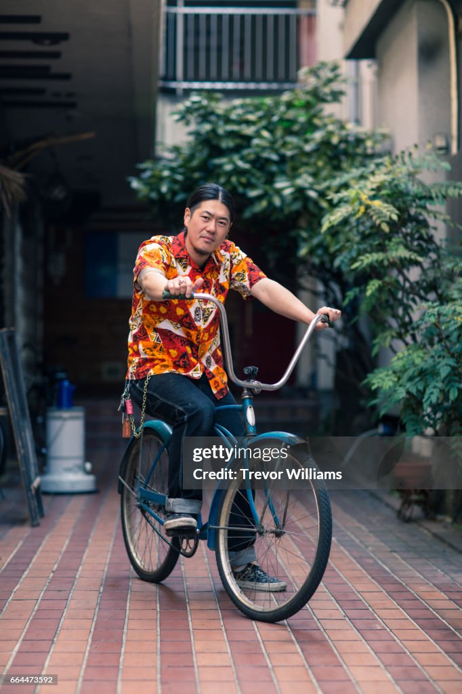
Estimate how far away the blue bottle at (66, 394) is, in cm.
764.8
